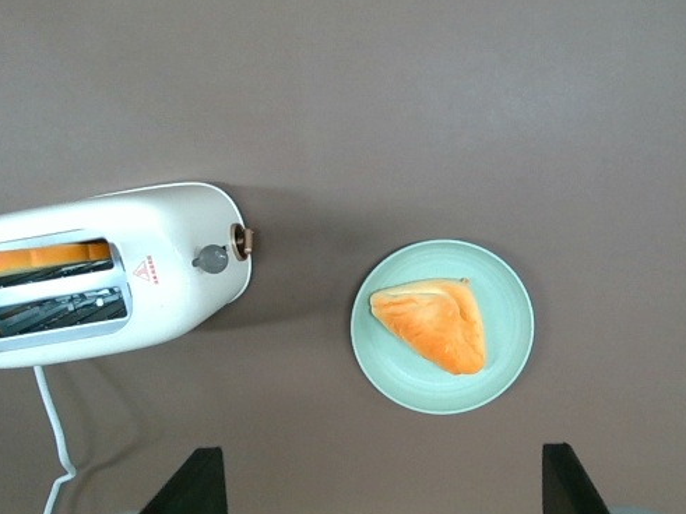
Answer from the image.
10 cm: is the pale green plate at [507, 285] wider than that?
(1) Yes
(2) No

(1) Yes

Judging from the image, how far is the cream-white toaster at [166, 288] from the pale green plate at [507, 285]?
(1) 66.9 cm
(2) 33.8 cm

(2) 33.8 cm

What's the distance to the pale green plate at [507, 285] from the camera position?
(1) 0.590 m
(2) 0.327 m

(1) 0.590 m

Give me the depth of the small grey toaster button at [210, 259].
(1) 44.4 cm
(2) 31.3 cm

(1) 44.4 cm

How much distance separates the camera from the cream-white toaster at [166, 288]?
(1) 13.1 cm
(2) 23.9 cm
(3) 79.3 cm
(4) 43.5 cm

(4) 43.5 cm

